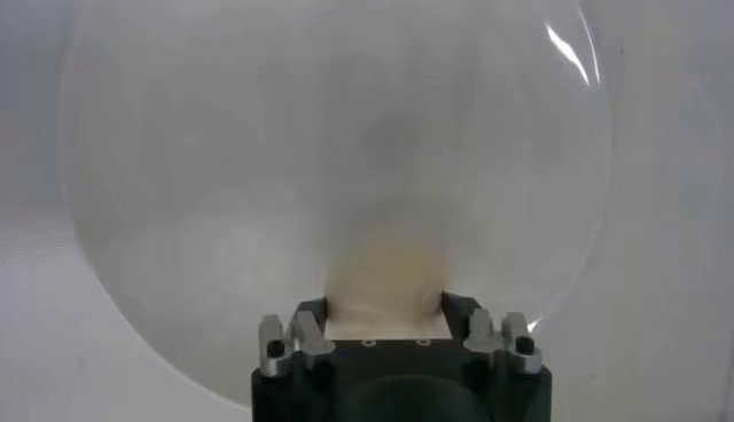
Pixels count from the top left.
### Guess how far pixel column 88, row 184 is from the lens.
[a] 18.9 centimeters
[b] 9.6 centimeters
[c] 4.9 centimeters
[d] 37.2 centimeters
[a] 18.9 centimeters

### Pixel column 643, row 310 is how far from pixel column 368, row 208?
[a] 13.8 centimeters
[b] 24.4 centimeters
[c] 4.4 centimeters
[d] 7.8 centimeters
[b] 24.4 centimeters

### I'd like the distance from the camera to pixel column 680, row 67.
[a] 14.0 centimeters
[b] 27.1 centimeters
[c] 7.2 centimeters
[b] 27.1 centimeters

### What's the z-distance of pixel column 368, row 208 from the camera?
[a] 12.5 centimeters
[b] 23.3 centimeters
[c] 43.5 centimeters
[b] 23.3 centimeters

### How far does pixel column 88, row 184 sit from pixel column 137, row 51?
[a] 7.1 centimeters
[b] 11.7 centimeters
[a] 7.1 centimeters

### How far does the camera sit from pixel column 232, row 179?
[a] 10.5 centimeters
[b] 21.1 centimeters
[b] 21.1 centimeters

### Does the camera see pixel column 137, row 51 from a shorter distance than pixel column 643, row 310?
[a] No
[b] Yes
[b] Yes

